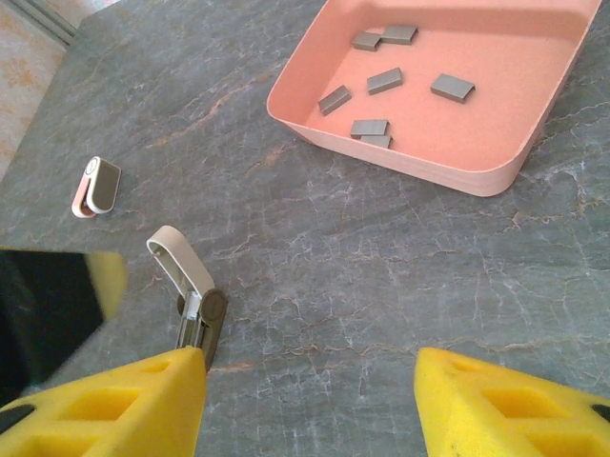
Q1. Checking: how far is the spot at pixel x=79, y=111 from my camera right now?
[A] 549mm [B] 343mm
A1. A

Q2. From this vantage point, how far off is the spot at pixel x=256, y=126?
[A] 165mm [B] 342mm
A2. B

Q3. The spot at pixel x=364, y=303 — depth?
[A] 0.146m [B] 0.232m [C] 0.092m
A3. B

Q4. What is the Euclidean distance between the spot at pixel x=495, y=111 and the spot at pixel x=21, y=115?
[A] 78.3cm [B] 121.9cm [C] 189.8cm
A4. A

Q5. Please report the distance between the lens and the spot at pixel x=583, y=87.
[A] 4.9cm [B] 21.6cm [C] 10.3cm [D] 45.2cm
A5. B

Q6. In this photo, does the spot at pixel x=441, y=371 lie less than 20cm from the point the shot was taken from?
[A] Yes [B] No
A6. A

